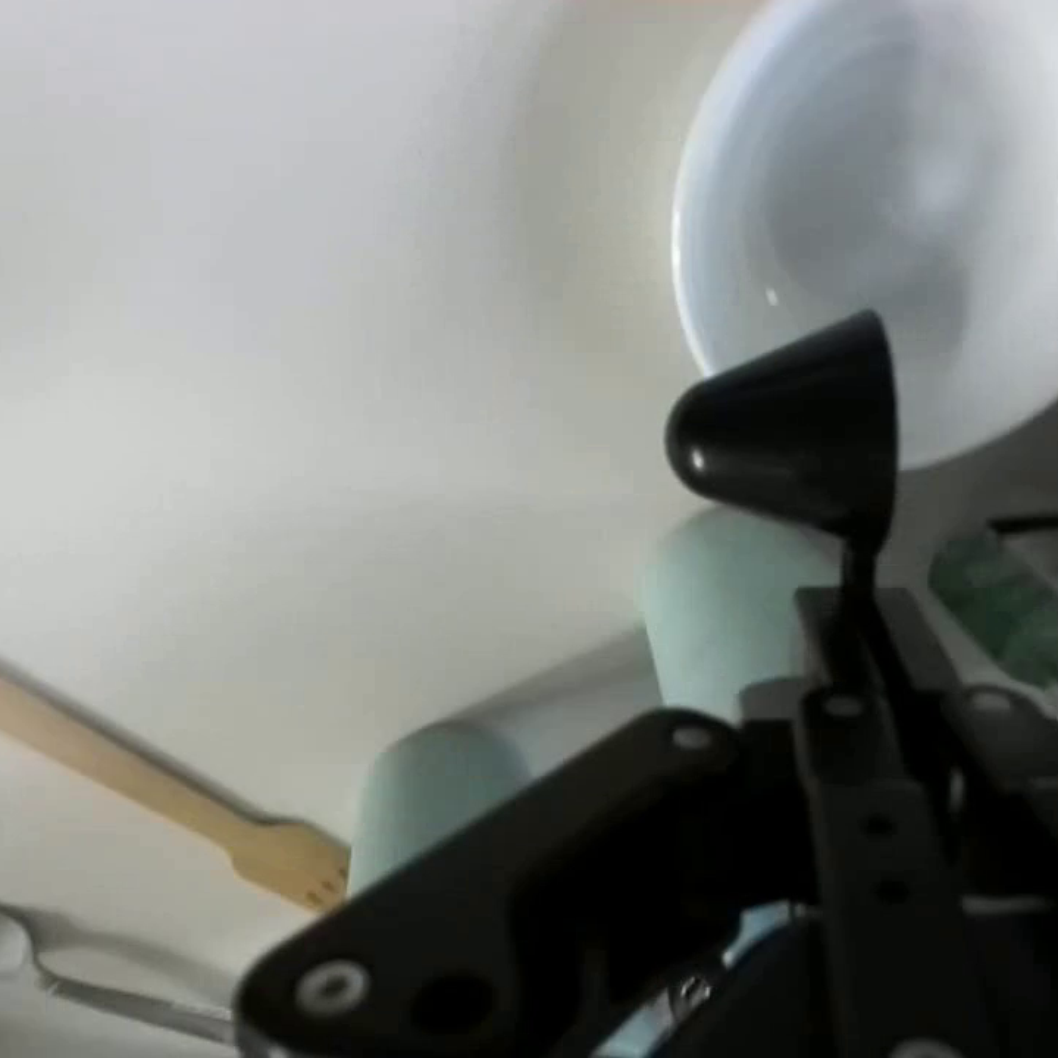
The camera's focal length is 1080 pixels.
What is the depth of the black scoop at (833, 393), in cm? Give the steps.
True size ~ 3.4 cm
Edges: (758, 513), (880, 321)
Apparent size = sqrt((880 - 758)**2 + (513 - 321)**2) = 227 px
Distance = focal length * true size / apparent size = 1080 * 3.4 / 227 = 16.2 cm
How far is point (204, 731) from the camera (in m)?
0.321
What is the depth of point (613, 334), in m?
0.291
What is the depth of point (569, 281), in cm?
27.9
